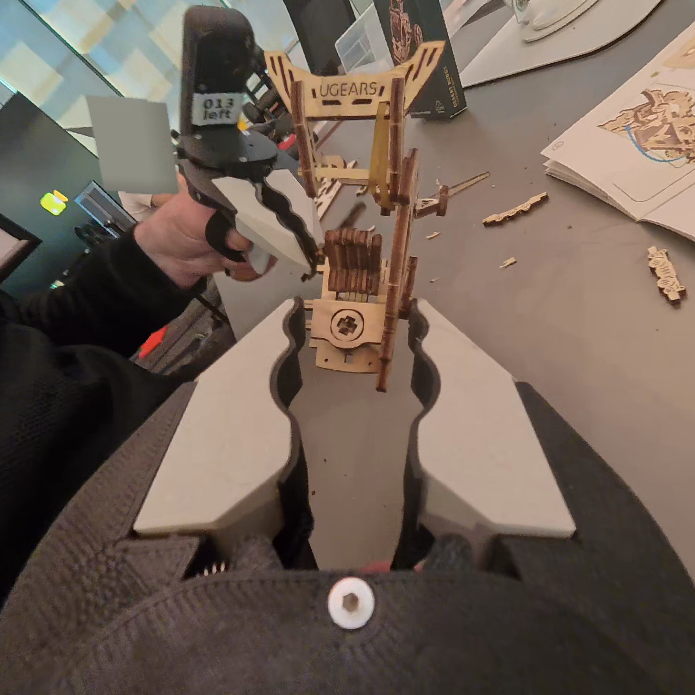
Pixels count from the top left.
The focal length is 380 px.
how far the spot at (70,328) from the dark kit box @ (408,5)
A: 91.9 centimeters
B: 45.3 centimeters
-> B
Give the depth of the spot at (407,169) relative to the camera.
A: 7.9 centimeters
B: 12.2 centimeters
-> B
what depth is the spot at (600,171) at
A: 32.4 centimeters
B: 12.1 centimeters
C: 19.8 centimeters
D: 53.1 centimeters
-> C
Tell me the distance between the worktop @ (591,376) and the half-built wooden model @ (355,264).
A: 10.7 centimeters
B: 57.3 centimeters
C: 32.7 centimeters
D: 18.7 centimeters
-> A
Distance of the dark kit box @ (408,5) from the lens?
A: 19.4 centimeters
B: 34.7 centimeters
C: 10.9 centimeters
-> B
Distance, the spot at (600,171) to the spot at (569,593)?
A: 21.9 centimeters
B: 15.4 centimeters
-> A
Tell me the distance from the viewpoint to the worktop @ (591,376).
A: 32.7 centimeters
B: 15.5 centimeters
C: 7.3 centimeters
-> B
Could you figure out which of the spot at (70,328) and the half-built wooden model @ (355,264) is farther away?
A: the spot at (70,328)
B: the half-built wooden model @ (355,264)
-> A
